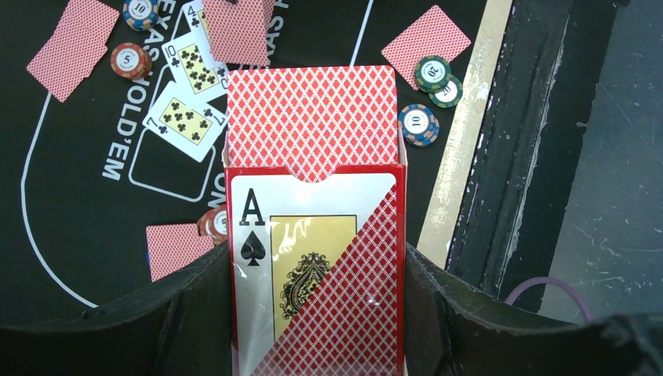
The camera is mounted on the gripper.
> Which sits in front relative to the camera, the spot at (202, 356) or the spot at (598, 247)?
the spot at (202, 356)
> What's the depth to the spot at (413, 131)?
37.1 centimeters
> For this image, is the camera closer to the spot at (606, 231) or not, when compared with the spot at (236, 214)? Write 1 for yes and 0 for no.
0
